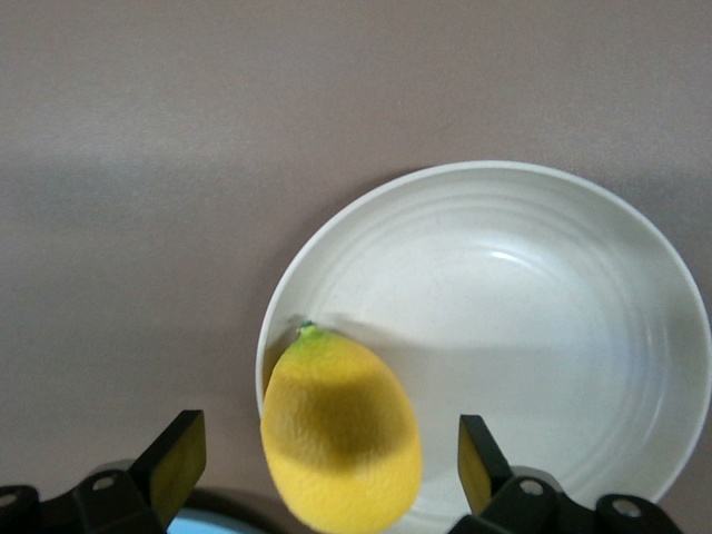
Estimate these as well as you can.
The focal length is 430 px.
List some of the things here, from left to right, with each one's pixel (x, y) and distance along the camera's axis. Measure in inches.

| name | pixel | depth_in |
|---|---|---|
| yellow lemon | [342, 445] | 6.2 |
| white plate | [536, 302] | 7.8 |

